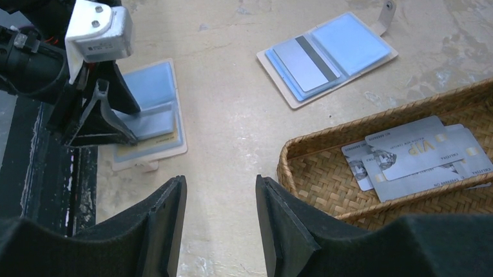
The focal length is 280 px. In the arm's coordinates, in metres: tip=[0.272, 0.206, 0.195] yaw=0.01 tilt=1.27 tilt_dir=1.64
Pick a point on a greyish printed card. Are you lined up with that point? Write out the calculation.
Greyish printed card: at (412, 147)
Where the gripper would land if lowered straight down: (250, 243)
Error right in the image ~ 0.185 m
Error up in the image ~ 0.088 m
Image right, in the arm's axes = (cos(yaw), sin(yaw)) = (cos(0.01), sin(0.01)) = (1.000, 0.010)
Image up, in the arm's axes = (-sin(yaw), cos(yaw)) = (-0.010, 1.000)
Move = error right * image right + error up * image up = 0.185 * (1.000, 0.010) + 0.088 * (-0.010, 1.000) = (0.184, 0.090) m
Target = tip + move = (0.272, 0.206) + (0.184, 0.090) = (0.456, 0.296) m
Distance to move = sqrt(0.184**2 + 0.090**2) = 0.205 m
Lined up (within 0.02 m)? 0.205 >= 0.02, so no
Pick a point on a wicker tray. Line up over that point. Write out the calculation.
Wicker tray: at (313, 171)
Where the gripper would land if lowered straight down: (250, 243)
Error right in the image ~ 0.078 m
Error up in the image ~ 0.074 m
Image right, in the arm's axes = (cos(yaw), sin(yaw)) = (cos(0.01), sin(0.01)) = (1.000, 0.010)
Image up, in the arm's axes = (-sin(yaw), cos(yaw)) = (-0.010, 1.000)
Move = error right * image right + error up * image up = 0.078 * (1.000, 0.010) + 0.074 * (-0.010, 1.000) = (0.077, 0.075) m
Target = tip + move = (0.272, 0.206) + (0.077, 0.075) = (0.349, 0.281) m
Distance to move = sqrt(0.077**2 + 0.075**2) = 0.107 m
Lined up to begin with (within 0.02 m)? 0.107 >= 0.02, so no
